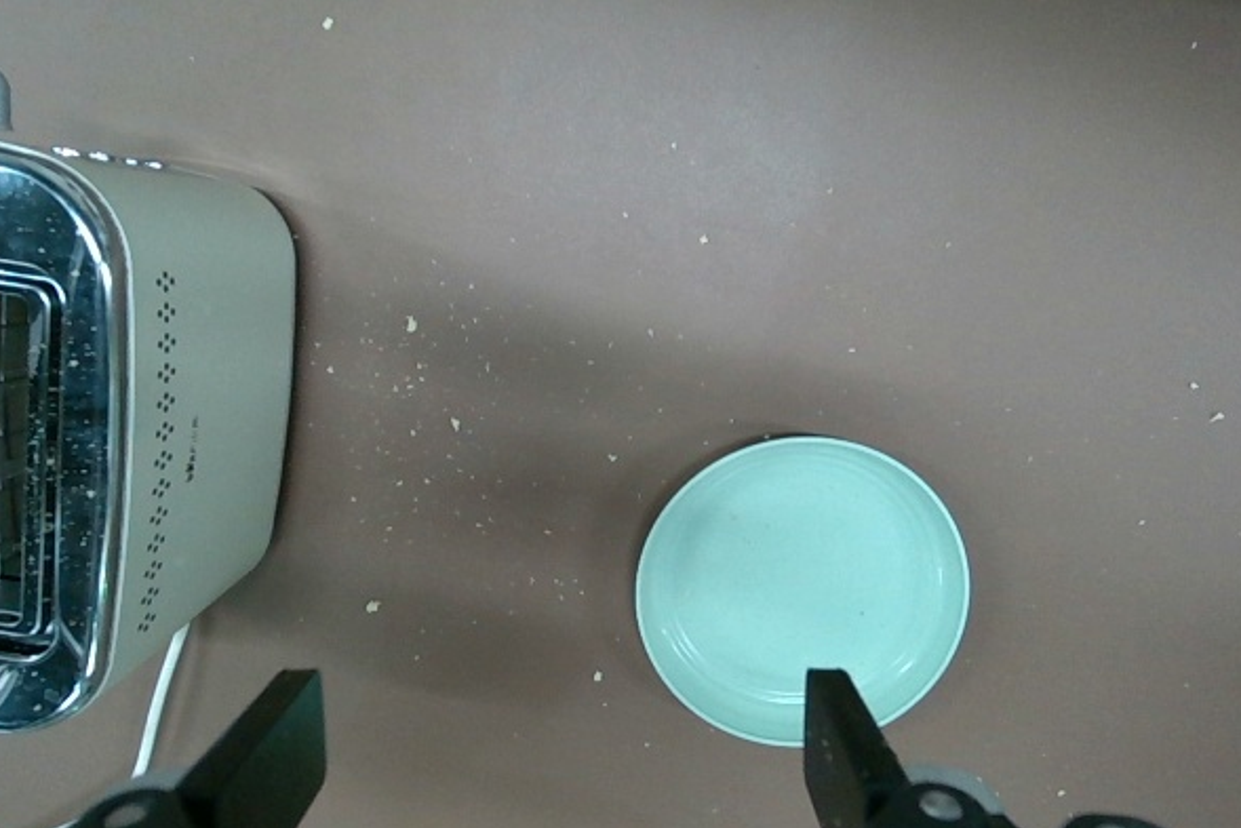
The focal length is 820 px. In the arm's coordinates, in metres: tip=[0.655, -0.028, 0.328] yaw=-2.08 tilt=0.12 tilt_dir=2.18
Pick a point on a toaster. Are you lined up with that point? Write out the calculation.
Toaster: pixel (116, 289)
Where the gripper would land: (629, 371)
Gap right in the picture ~ -0.191 m
Gap up in the picture ~ 0.070 m
Picture right, in the arm's axes = (cos(yaw), sin(yaw)) = (cos(-2.08), sin(-2.08)) = (-0.487, -0.873)
Picture up, in the arm's axes = (-sin(yaw), cos(yaw)) = (0.873, -0.487)
Move = gap right * picture right + gap up * picture up = -0.191 * (-0.487, -0.873) + 0.070 * (0.873, -0.487) = (0.154, 0.133) m
Target = tip + move = (0.655, -0.028) + (0.154, 0.133) = (0.809, 0.105) m
Length of the move = sqrt(0.154**2 + 0.133**2) = 0.203 m
Lined up (within 0.02 m)? 0.203 >= 0.02, so no
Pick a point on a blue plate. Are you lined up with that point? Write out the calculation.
Blue plate: pixel (805, 553)
Where the gripper would land: (629, 371)
Gap right in the picture ~ 0.107 m
Gap up in the picture ~ -0.114 m
Picture right, in the arm's axes = (cos(yaw), sin(yaw)) = (cos(-2.08), sin(-2.08)) = (-0.487, -0.873)
Picture up, in the arm's axes = (-sin(yaw), cos(yaw)) = (0.873, -0.487)
Move = gap right * picture right + gap up * picture up = 0.107 * (-0.487, -0.873) + (-0.114) * (0.873, -0.487) = (-0.152, -0.038) m
Target = tip + move = (0.655, -0.028) + (-0.152, -0.038) = (0.503, -0.066) m
Length of the move = sqrt((-0.152)**2 + (-0.038)**2) = 0.157 m
Lined up (within 0.02 m)? 0.157 >= 0.02, so no
